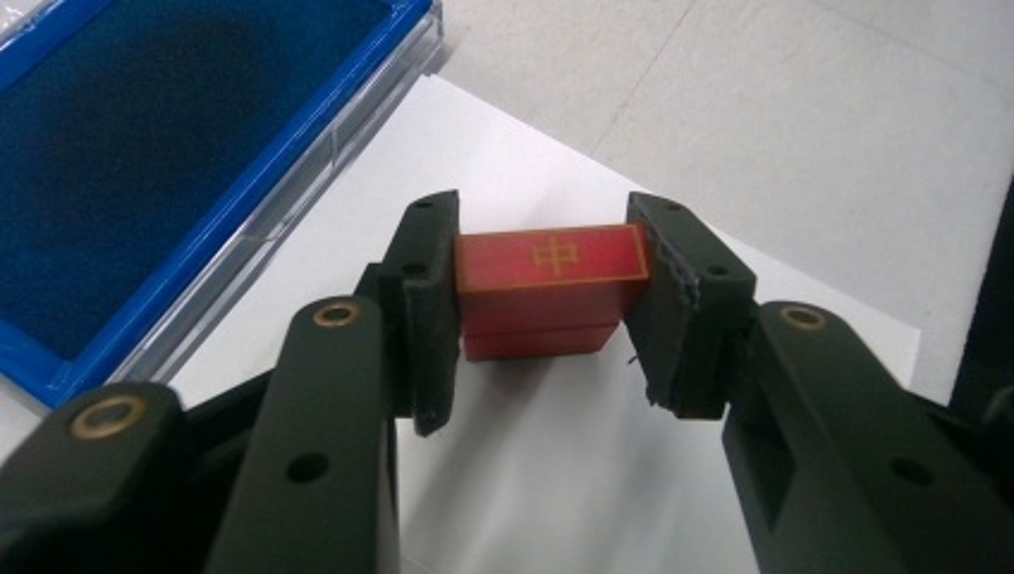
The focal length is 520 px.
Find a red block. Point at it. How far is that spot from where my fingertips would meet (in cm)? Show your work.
Where the fingertips would meet: at (530, 264), depth ≈ 10.8 cm
Red block: at (551, 281), depth ≈ 9.5 cm
Forward = object depth - fingertip depth = 9.5 - 10.8 = -1.3 cm
Right of the fingertips ≈ 0.3 cm
Down from the fingertips ≈ 0.3 cm
Straight-line distance = sqrt(forward^2 + right^2 + down^2) = sqrt((-1.3)^2 + 0.3^2 + 0.3^2) = 1.4 cm
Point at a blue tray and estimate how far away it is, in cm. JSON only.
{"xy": [166, 111], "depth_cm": 12.9}
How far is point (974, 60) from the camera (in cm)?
16.7
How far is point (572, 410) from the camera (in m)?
0.12
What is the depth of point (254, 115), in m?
0.13
